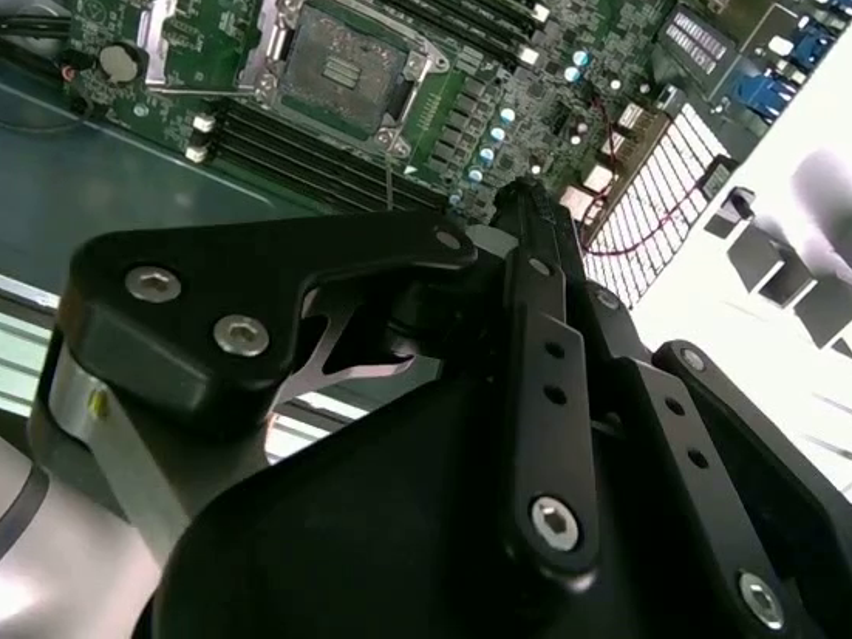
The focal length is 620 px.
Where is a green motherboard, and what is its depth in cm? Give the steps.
Location: (340, 51)
Edges: (71, 58), (650, 58)
Span in the image = 650 - 71 = 579 px
Actual span ~ 31.8 cm
Depth = focal length * actual span / span in the image = 620 * 31.8 / 579 = 34.1 cm
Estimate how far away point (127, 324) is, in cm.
6.9
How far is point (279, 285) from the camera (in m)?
0.086
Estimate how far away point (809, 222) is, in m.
0.391
